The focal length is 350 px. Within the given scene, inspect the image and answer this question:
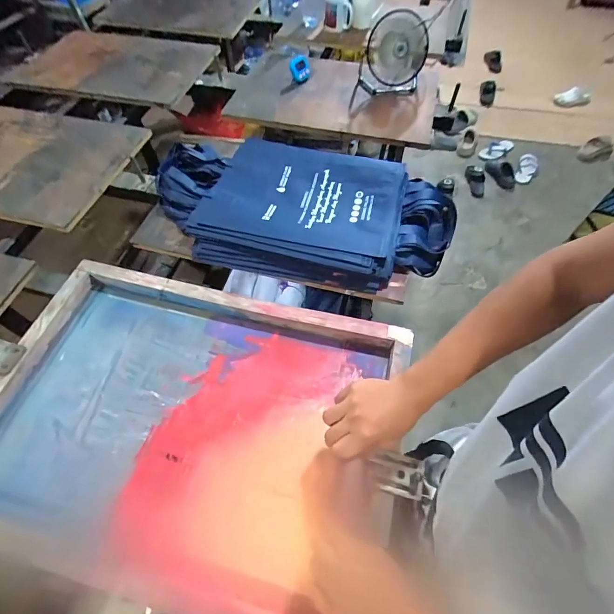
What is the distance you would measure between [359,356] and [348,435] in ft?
0.68

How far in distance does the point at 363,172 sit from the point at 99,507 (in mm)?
796

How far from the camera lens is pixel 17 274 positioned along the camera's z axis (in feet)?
2.50

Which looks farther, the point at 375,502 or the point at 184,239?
the point at 184,239

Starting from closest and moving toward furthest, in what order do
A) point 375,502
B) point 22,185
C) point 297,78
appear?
point 375,502 < point 22,185 < point 297,78

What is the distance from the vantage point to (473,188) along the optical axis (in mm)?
2216

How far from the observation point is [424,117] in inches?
42.01

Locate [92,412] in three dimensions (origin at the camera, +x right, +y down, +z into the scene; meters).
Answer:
(-0.359, 0.177, 0.589)

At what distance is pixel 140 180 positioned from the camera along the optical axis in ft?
2.96

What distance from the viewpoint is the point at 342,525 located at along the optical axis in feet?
1.55

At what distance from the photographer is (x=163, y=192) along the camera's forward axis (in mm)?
798

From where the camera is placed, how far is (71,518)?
50.0 centimetres

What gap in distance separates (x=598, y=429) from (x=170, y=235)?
2.561 feet

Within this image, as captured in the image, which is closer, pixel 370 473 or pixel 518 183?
pixel 370 473

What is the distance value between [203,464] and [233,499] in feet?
0.23

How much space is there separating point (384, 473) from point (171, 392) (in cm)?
36.3

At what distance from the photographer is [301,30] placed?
1.38 m

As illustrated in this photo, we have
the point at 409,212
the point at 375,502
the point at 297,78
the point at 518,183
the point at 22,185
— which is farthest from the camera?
the point at 518,183

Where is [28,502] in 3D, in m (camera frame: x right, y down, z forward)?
(-0.404, 0.283, 0.511)

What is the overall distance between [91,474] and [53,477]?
56mm

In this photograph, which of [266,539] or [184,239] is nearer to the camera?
[266,539]

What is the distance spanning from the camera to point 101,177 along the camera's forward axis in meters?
0.85

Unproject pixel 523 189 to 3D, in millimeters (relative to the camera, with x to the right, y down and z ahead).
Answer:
(1421, -770, 2317)
